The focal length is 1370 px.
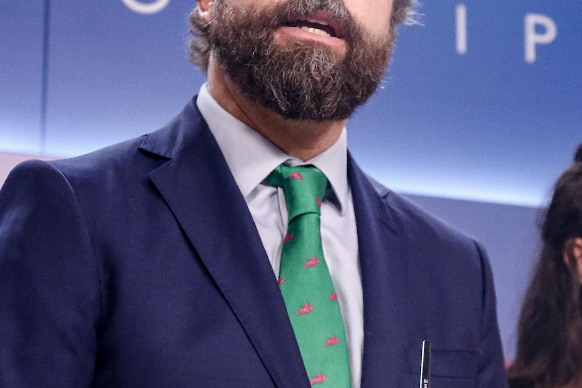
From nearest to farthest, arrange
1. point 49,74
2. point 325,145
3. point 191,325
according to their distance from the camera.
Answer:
point 191,325, point 325,145, point 49,74

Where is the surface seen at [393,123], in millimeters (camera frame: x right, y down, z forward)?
(239, -166, 3210)

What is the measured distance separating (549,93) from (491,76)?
15 centimetres

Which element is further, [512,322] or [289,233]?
[512,322]

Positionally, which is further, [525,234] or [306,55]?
[525,234]

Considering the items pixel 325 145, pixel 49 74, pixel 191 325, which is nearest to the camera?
pixel 191 325

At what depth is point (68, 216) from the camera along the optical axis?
1.78 metres

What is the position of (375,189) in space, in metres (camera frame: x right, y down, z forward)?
(0.13, -0.01, 2.17)

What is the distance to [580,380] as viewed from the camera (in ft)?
9.76

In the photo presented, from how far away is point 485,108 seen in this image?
10.8 ft

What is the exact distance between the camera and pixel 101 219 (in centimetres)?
181

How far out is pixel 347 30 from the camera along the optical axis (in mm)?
2080

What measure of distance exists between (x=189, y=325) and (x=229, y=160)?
34 centimetres

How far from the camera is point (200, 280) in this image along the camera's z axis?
71.5 inches

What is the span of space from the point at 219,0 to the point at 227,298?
62cm

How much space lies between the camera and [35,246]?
5.74 feet

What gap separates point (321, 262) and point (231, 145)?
0.23m

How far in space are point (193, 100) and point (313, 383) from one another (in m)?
0.53

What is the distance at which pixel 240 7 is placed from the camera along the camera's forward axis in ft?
7.00

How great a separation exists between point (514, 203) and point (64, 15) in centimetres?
111

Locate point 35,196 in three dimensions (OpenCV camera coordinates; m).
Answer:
(-0.33, 0.00, 1.81)

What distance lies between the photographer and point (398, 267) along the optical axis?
203cm

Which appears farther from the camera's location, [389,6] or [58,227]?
[389,6]
